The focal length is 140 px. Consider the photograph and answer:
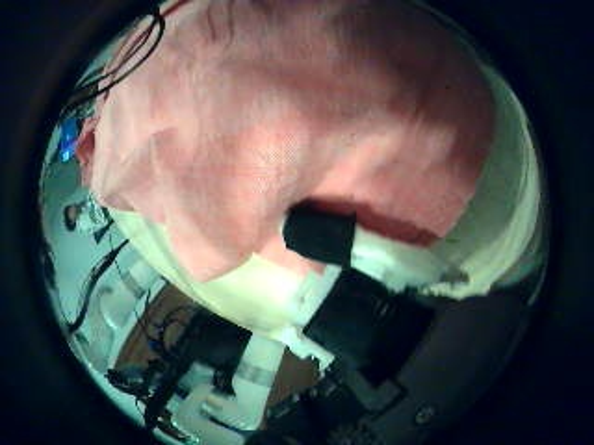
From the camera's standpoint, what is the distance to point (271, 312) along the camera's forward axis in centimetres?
13.5

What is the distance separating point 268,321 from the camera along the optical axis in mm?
164

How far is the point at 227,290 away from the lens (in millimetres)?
138

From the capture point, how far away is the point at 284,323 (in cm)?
15.0

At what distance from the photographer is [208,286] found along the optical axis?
0.511 feet

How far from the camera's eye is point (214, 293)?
166mm

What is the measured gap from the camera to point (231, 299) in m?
0.15

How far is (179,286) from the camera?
0.837ft

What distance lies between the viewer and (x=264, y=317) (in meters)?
0.16
